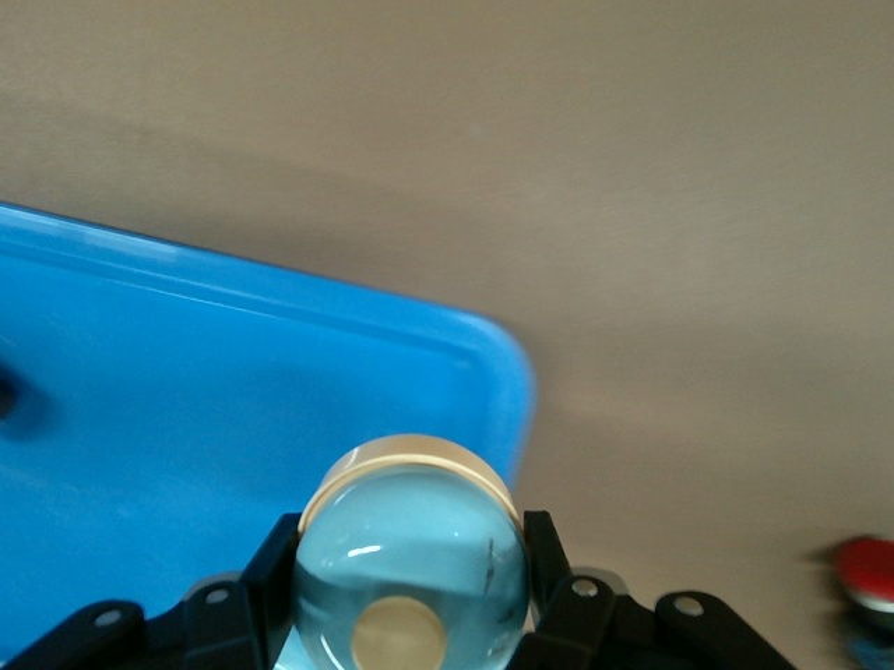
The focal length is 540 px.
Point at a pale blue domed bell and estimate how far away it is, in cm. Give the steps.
Pixel: (414, 538)
Edge pixels: (296, 552), (524, 552)
Span in pixels = 524 - 296 = 228 px
Physical span ≈ 5.4 cm
Depth = focal length × physical span / span in pixels = 540 × 5.4 / 228 = 12.8 cm
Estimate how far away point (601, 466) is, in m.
0.265
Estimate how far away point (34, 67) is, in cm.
21.7
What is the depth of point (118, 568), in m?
0.257
